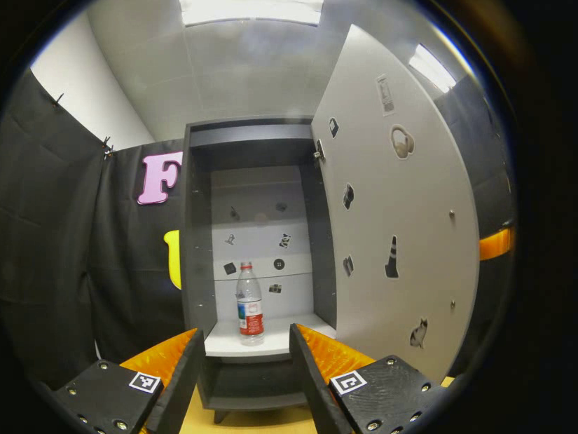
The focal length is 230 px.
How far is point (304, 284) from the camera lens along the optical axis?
75.8 centimetres

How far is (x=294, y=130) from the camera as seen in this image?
0.572 meters

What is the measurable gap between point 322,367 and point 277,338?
1.600ft

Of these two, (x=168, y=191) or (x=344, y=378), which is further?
(x=168, y=191)

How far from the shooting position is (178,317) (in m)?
0.817

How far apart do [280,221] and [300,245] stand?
4.64 inches

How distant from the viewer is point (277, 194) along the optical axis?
828mm

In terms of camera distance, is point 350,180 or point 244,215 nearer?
point 350,180

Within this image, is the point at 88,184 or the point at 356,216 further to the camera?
the point at 88,184

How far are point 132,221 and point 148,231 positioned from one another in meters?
0.127

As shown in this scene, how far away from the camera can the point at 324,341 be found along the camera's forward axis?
13.0 cm

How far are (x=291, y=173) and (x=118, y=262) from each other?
0.951 m

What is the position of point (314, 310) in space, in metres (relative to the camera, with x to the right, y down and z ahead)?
(0.105, 0.374, 0.728)

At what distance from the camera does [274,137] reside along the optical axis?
0.559m

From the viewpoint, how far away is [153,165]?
1.048 m

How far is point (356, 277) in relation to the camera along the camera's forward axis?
1.363 ft

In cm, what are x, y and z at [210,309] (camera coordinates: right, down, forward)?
(-23.3, 33.1, 61.0)

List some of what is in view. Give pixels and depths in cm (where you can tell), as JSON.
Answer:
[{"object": "pale shelf", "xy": [238, 349], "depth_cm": 43.2}, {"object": "cabinet", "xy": [255, 259]}]
